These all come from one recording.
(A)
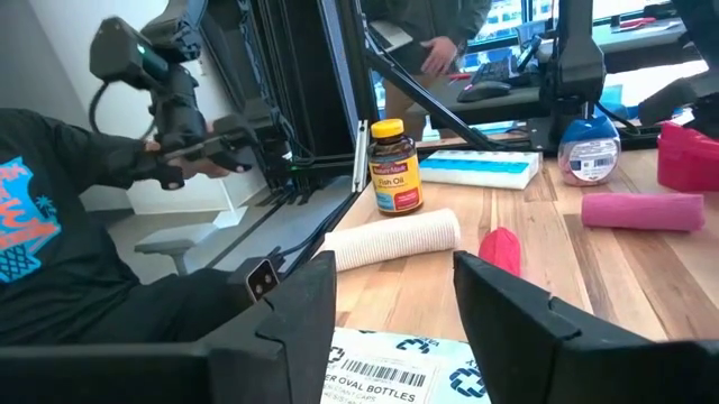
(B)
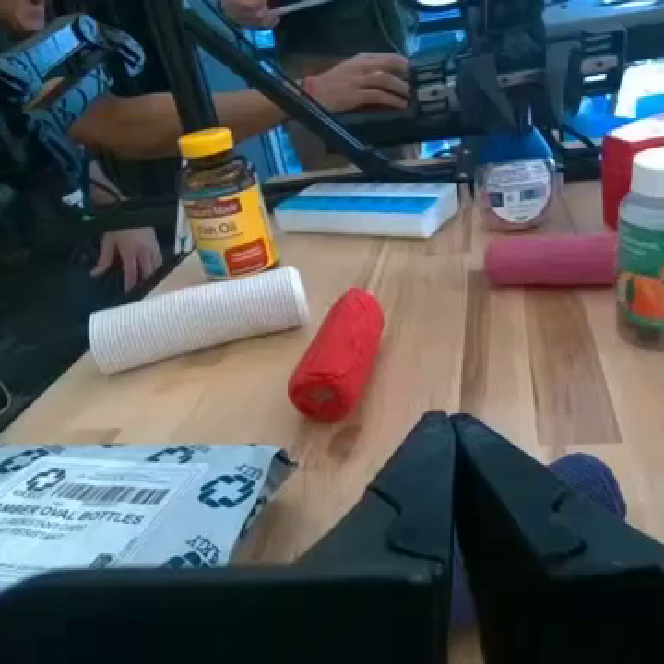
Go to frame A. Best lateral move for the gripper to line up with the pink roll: right.
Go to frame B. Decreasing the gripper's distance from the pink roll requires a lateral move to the right.
